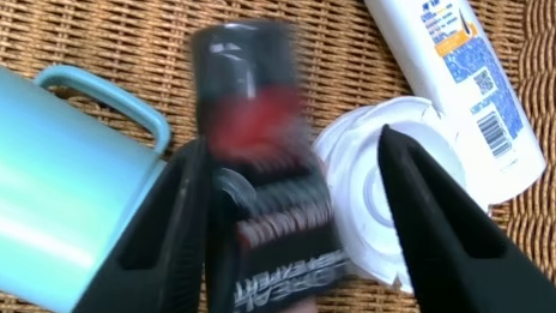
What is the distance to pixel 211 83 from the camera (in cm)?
14.4

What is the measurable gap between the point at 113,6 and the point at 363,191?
17.1cm

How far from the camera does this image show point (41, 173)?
0.433ft

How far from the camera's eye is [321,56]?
0.24 metres

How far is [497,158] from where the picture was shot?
23.2cm

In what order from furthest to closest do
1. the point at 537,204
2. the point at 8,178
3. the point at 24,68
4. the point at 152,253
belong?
the point at 537,204 → the point at 24,68 → the point at 8,178 → the point at 152,253

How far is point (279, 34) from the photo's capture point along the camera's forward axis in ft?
0.49

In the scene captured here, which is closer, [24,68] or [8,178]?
[8,178]

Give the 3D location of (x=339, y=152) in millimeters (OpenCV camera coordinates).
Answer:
(33, -2, 209)

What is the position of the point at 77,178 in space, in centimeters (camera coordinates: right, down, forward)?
(-7.2, 0.8, 13.6)

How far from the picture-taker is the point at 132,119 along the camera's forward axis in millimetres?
208

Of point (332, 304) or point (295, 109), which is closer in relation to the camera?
point (295, 109)

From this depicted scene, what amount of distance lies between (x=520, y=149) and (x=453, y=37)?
0.08 meters

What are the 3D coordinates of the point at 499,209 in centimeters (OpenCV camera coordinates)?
(15.1, 3.6, 27.0)

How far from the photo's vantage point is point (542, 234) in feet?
0.81

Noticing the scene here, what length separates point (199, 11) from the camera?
22.5 cm

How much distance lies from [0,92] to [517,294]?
16.9 cm

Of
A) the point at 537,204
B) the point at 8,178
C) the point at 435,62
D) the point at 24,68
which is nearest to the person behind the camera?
the point at 8,178

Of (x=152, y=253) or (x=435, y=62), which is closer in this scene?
(x=152, y=253)

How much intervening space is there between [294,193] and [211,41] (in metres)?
0.06

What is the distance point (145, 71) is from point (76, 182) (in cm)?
9.7

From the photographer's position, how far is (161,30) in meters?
0.22

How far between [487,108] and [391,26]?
0.07 metres
